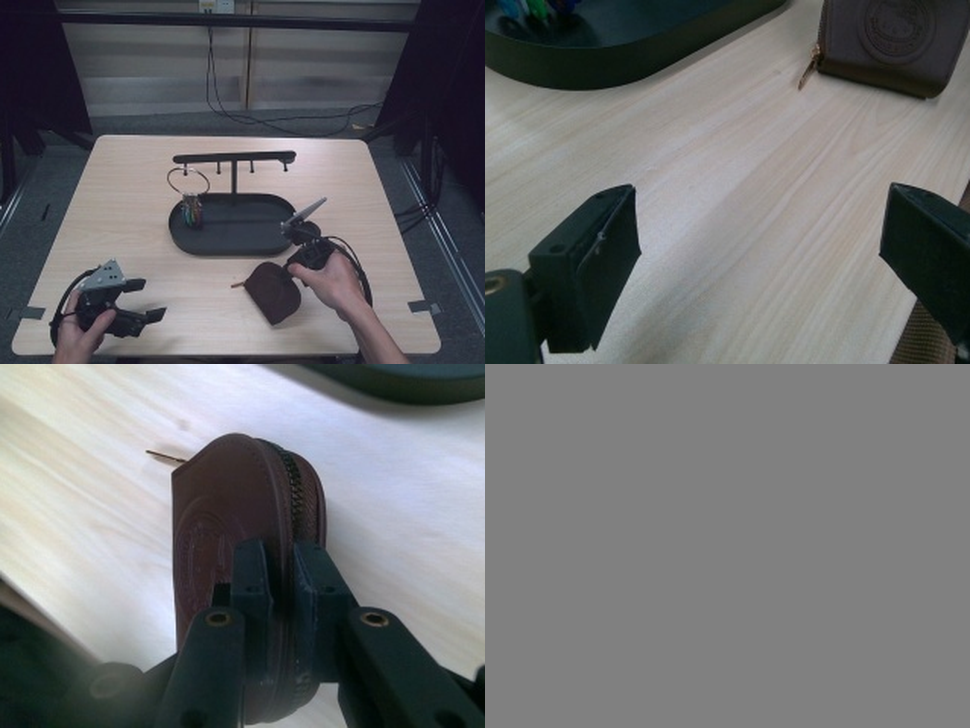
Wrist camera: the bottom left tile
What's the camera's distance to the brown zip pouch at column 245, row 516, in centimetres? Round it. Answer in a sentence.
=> Relative to the camera, the brown zip pouch at column 245, row 516 sits at a depth of 12 centimetres.
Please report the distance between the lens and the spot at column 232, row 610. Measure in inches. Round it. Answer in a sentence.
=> The spot at column 232, row 610 sits 3 inches from the camera.
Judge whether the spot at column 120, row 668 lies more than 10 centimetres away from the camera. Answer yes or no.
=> no
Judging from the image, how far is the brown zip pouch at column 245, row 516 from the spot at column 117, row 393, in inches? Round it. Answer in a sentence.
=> Between the brown zip pouch at column 245, row 516 and the spot at column 117, row 393, the distance is 5 inches.
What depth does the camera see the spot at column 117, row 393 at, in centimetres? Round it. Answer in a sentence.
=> Along the camera's viewing axis, the spot at column 117, row 393 is 19 centimetres out.
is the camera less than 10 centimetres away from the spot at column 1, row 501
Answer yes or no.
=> no
